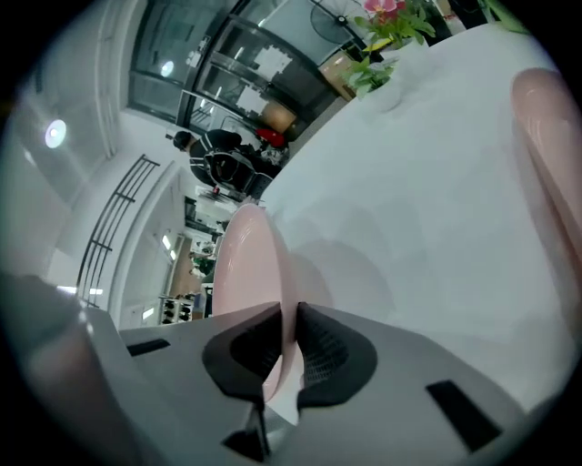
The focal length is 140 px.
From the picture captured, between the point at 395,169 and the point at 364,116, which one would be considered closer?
the point at 395,169

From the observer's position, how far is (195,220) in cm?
603.6

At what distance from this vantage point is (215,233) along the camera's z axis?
6.532 metres

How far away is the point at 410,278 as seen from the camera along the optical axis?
0.428 ft

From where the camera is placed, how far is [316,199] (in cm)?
27.9

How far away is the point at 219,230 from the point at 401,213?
7.325 m

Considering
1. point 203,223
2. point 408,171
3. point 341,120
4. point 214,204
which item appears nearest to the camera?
point 408,171

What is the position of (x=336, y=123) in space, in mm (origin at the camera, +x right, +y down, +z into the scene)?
(104, -284, 278)

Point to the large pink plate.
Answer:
(246, 274)

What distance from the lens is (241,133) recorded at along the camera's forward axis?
104.14 inches

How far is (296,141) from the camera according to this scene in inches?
119.56

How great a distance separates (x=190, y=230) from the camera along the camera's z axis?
19.963ft

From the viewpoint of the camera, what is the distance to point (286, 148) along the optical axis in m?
3.268

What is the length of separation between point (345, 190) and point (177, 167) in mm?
5228

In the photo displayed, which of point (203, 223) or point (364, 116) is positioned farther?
point (203, 223)

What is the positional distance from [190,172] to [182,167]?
31.0 cm

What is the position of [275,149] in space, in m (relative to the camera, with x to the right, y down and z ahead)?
(-0.481, -2.095, 2.959)

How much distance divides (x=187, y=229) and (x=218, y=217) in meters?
2.657

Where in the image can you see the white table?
(410, 201)
